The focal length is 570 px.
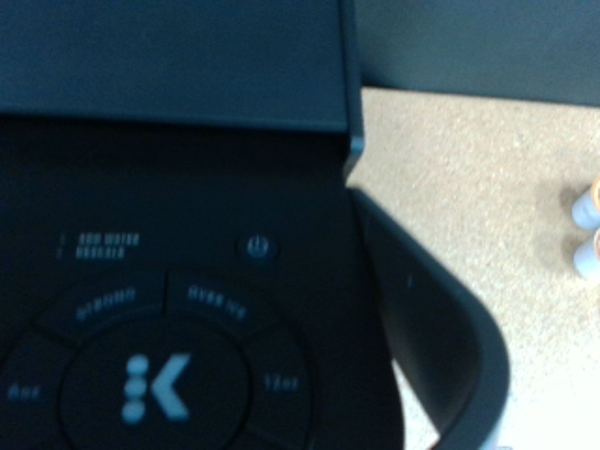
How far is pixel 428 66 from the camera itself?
1.718 feet

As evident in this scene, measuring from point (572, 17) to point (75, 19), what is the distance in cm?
37.9

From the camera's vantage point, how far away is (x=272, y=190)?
0.171 metres

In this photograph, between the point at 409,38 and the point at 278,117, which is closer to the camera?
the point at 278,117

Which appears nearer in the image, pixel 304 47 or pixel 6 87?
pixel 6 87

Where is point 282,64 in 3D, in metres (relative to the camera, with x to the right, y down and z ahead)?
(-0.009, -0.052, 0.188)

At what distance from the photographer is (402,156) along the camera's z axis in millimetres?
538

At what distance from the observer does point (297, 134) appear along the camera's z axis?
0.184 metres

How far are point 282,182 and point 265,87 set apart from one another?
1.31 inches

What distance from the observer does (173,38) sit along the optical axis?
0.183m

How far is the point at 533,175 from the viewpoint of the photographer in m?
0.558

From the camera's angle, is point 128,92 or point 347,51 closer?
point 128,92

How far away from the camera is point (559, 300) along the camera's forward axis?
518 mm

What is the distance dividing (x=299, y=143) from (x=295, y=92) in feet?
0.055

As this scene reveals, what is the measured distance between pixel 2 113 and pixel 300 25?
97mm

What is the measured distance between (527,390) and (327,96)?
1.279 feet

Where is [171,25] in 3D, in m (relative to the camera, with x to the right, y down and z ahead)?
(-0.044, -0.064, 0.184)

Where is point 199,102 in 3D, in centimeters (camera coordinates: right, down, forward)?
(-3.4, -3.8, 17.7)

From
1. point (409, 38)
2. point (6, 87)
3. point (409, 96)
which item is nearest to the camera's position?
point (6, 87)

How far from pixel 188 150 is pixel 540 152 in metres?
0.477

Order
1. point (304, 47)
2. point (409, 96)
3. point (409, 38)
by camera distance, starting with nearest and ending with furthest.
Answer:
point (304, 47)
point (409, 38)
point (409, 96)

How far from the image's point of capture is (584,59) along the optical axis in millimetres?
494

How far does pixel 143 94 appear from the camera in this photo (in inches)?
6.86
